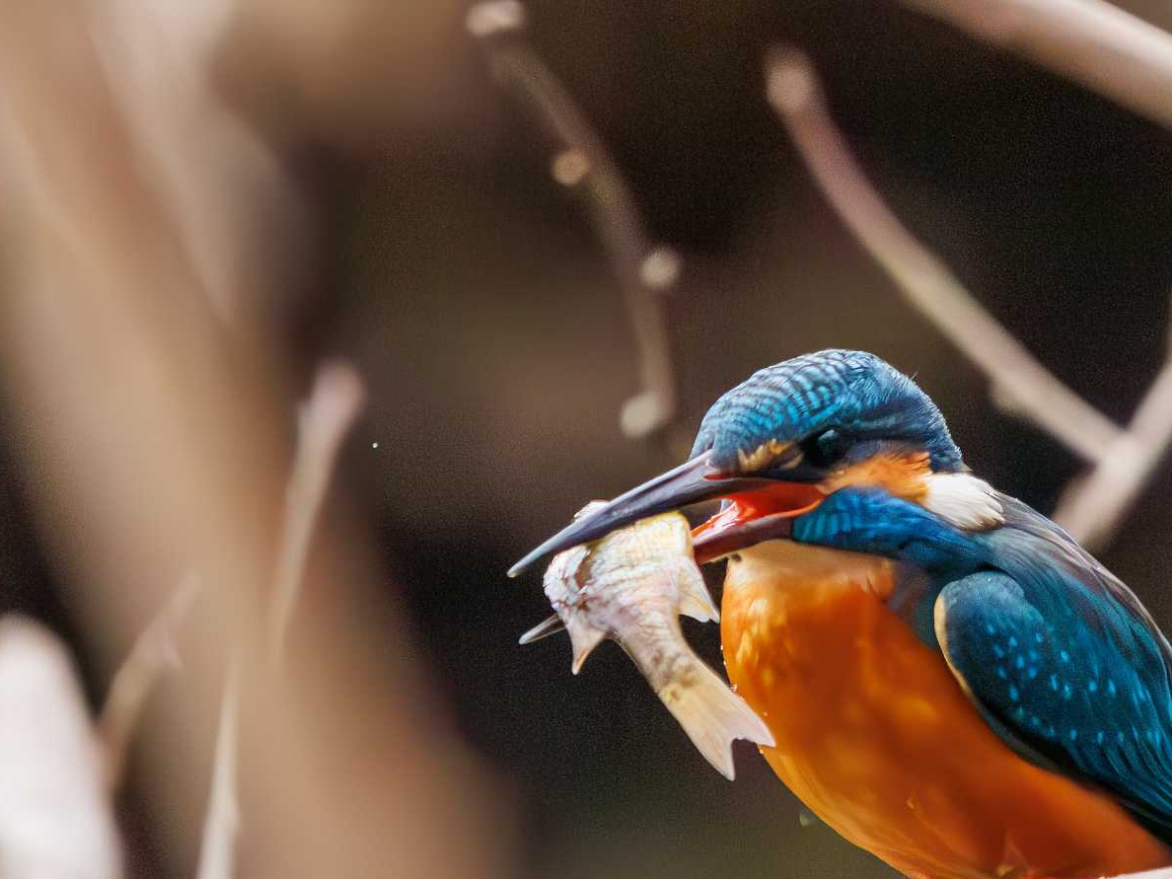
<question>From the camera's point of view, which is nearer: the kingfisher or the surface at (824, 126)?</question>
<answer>The kingfisher, I think.</answer>
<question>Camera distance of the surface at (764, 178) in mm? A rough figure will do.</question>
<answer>574 millimeters, roughly.</answer>
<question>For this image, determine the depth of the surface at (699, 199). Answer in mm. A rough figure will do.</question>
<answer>Maybe 584 millimeters.</answer>
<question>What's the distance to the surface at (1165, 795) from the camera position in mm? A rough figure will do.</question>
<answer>Estimated at 418 millimeters.</answer>
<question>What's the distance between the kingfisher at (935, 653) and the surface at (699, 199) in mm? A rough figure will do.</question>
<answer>They're about 212 millimeters apart.</answer>
